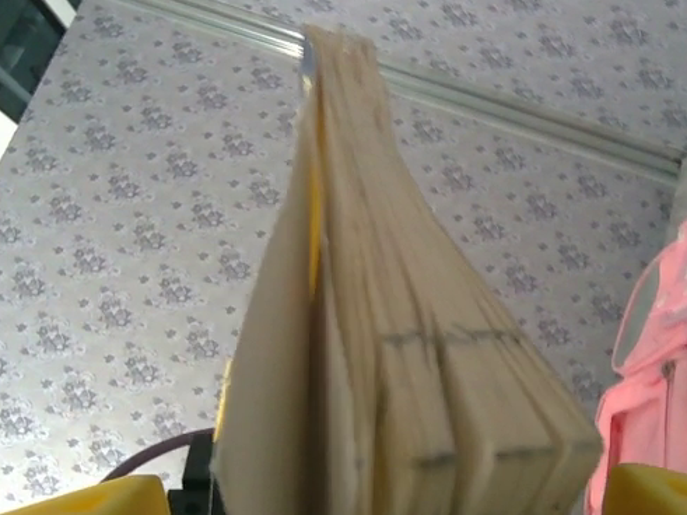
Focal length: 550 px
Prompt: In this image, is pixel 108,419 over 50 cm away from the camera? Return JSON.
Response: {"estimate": true}

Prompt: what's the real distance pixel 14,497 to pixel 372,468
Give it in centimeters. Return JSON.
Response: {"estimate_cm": 82.2}

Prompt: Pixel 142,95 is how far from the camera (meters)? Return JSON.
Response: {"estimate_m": 0.850}

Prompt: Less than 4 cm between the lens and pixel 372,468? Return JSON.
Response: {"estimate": false}

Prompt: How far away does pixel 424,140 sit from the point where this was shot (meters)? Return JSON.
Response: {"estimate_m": 0.824}

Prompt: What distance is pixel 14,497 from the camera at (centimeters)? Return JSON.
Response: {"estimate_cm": 70.8}

